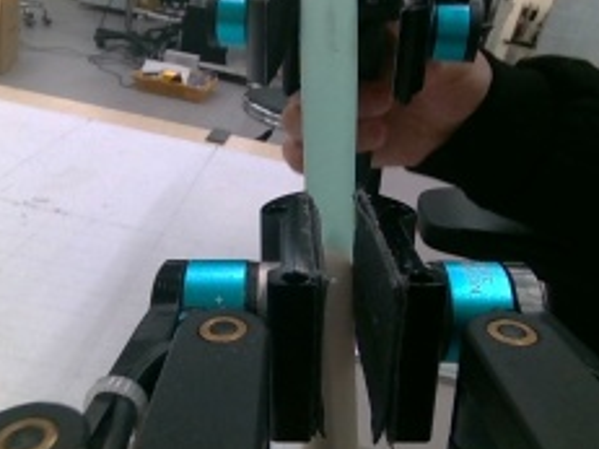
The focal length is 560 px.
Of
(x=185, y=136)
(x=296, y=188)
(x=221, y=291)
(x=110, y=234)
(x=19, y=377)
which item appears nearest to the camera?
(x=221, y=291)

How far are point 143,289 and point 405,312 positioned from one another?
10.32 inches

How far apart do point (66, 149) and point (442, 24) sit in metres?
0.372

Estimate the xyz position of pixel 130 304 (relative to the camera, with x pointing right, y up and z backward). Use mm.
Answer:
(-90, -43, -299)

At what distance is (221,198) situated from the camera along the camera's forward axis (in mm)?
444

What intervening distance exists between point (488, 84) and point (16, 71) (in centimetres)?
302.4

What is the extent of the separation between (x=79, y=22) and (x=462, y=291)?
165.88 inches

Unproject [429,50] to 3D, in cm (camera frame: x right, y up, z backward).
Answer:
(4.2, 5.7, -18.6)

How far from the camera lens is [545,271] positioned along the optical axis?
0.361m

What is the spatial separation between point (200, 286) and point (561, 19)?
4.138 metres

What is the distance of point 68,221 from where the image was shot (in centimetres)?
36.0

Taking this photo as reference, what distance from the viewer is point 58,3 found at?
13.107ft

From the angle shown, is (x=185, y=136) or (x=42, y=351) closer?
(x=42, y=351)

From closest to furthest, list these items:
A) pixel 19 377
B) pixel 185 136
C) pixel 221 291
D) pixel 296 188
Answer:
1. pixel 221 291
2. pixel 19 377
3. pixel 296 188
4. pixel 185 136

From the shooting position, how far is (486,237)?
36.6cm

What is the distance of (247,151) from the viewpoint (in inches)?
21.96

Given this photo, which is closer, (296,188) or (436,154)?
(436,154)

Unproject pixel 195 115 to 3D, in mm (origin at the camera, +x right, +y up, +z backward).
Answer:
(-496, 520, -2660)

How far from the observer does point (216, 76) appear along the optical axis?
335.2cm

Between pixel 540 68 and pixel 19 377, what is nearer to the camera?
pixel 19 377

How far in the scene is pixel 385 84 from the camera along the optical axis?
9.31 inches

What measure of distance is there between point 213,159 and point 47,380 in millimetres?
307

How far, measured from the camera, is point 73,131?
50.3cm
